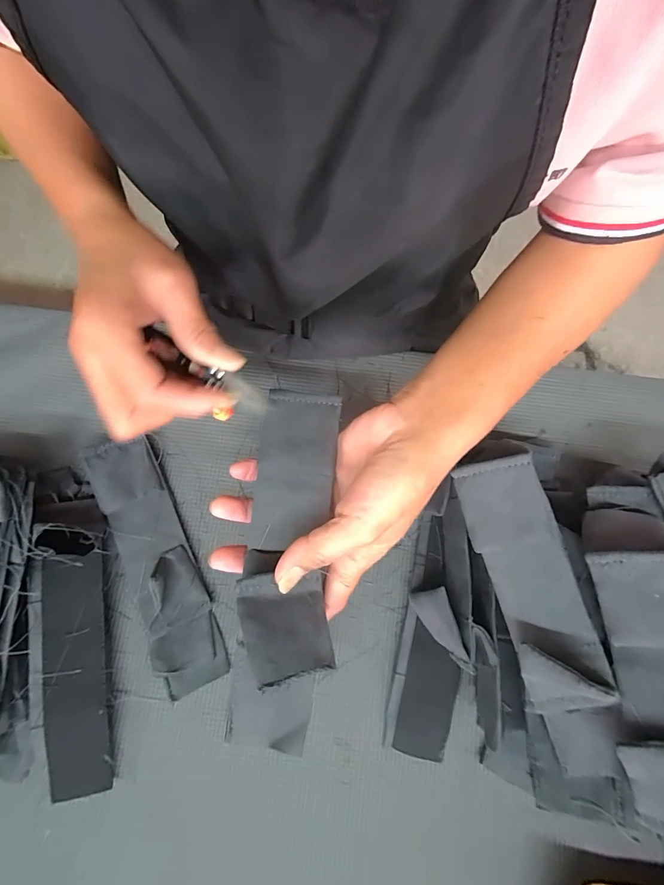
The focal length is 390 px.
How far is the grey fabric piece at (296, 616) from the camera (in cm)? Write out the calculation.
Opposite edges: (303, 395), (275, 751)
True size ≈ 18.8 cm
Apparent size = √((303 − 275)² + (751 − 395)²) = 357 px
Distance from the camera = focal length × true size / apparent size = 390 × 18.8 / 357 = 20.5 cm
